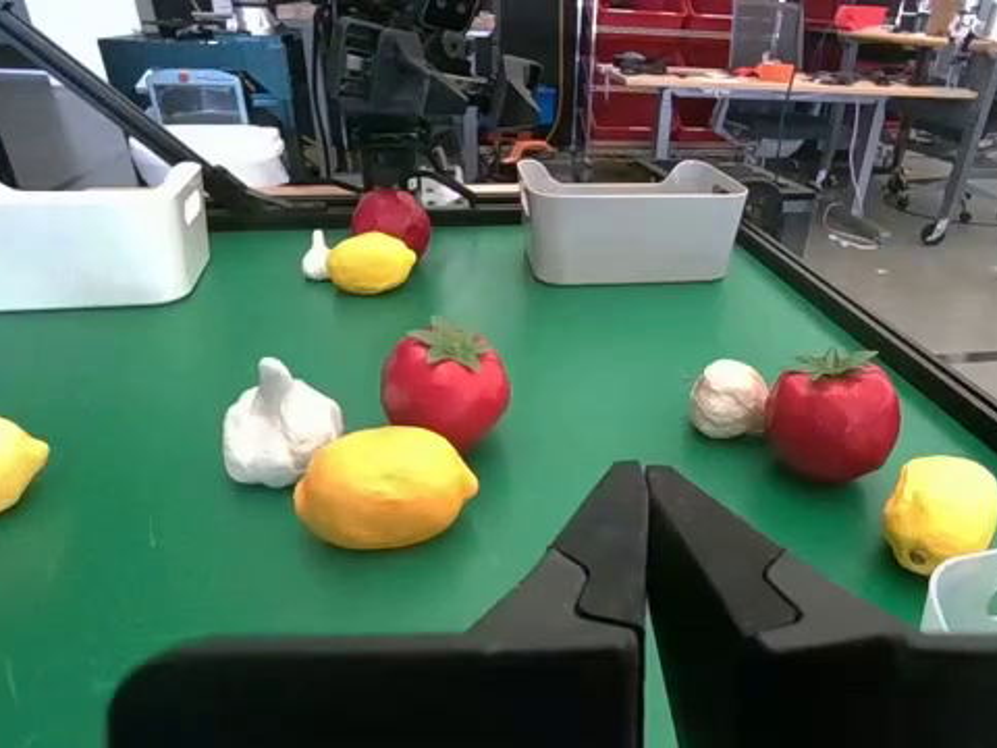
[request] Which of the yellow fruit at (387, 487) or the garlic bulb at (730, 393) would a right-to-left scan of the image pass over first?
[reply] the garlic bulb
[request] Between the garlic bulb and the yellow fruit at (387, 487), which would max() with key set to pixel x return, the garlic bulb or the yellow fruit at (387, 487)?
[reply] the garlic bulb
[request] Suppose you tipped the photo onto its side so its top edge faced right. Which of the tomato at (443, 372) or the yellow fruit at (387, 487) would sit nearer the right edge?
[reply] the tomato
[request] If this photo were flipped upside down, would the tomato at (443, 372) appear below the yellow fruit at (387, 487)?
[reply] yes
